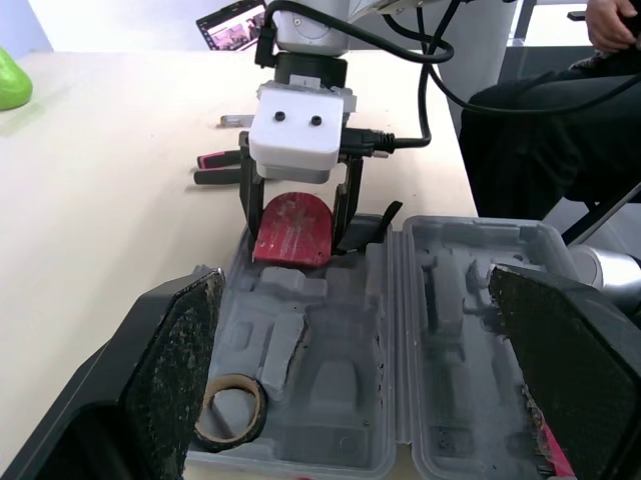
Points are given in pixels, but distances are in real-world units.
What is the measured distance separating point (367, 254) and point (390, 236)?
0.02 meters

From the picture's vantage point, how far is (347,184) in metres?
0.28

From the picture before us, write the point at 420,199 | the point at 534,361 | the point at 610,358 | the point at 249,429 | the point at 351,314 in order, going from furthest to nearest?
the point at 420,199 > the point at 351,314 > the point at 249,429 > the point at 534,361 > the point at 610,358

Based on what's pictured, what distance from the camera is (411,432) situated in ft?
0.63

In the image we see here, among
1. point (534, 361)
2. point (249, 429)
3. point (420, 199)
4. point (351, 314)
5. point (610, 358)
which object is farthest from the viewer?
point (420, 199)

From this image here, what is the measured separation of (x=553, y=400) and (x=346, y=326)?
0.17 meters

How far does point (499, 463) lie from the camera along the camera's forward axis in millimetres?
191

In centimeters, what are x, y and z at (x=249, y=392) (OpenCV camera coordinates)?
(-4.0, 8.3, 21.7)

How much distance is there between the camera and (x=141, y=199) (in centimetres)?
38.5

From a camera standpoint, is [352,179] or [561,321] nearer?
[561,321]

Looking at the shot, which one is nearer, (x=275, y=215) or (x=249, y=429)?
(x=249, y=429)

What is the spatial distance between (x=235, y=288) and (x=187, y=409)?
200 mm

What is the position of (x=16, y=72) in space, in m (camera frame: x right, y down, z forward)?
(-0.458, -0.253, 0.582)

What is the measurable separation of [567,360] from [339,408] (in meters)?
0.16

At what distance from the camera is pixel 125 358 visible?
0.06 meters

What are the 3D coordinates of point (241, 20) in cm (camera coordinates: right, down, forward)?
(-18.8, -51.0, 90.3)

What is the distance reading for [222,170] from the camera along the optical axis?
1.284 feet

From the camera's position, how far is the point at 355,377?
0.22 m

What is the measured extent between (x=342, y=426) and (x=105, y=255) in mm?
244

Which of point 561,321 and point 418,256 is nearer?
point 561,321

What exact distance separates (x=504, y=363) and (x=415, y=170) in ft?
0.72

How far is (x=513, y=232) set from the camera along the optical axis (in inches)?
11.59

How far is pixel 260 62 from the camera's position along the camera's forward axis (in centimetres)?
24.2
